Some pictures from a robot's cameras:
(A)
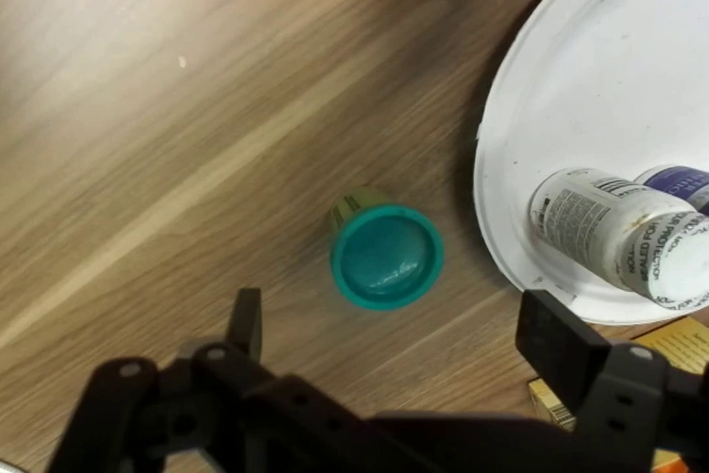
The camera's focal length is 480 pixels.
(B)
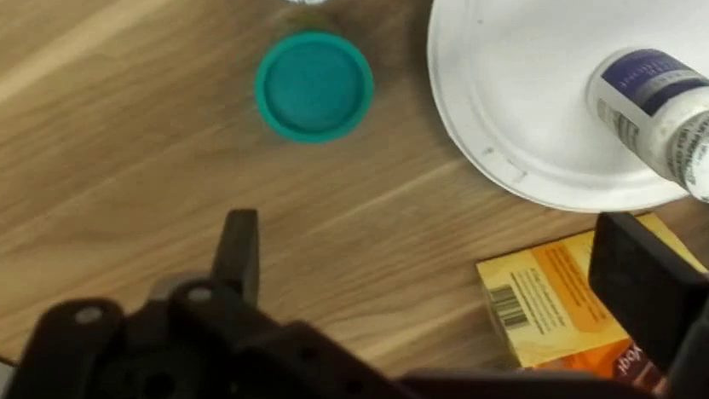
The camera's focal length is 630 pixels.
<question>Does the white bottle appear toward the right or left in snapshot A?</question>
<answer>right</answer>
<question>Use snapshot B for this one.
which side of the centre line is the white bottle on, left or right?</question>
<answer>right</answer>
